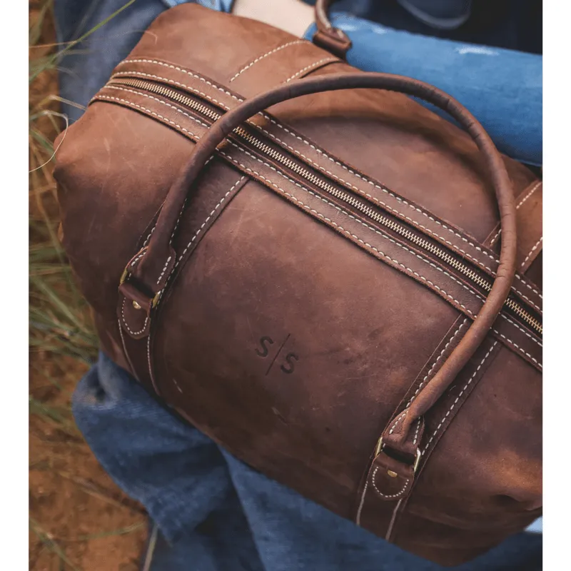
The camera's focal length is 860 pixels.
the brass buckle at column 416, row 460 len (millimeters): 38
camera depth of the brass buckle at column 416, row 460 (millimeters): 685
